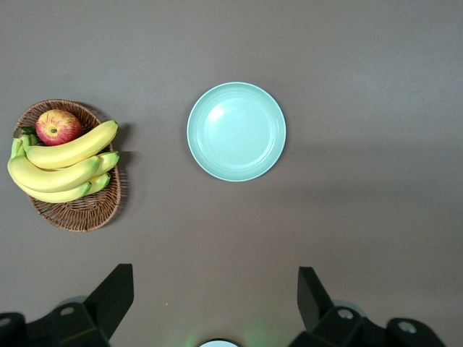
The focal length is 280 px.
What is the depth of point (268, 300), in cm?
66.6
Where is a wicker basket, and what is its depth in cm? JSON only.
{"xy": [80, 216], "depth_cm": 61.8}
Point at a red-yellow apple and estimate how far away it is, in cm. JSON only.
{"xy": [58, 126], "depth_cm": 52.1}
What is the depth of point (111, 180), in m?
0.594
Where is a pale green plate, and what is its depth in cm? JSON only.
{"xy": [236, 131], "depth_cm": 57.8}
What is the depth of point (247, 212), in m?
0.622
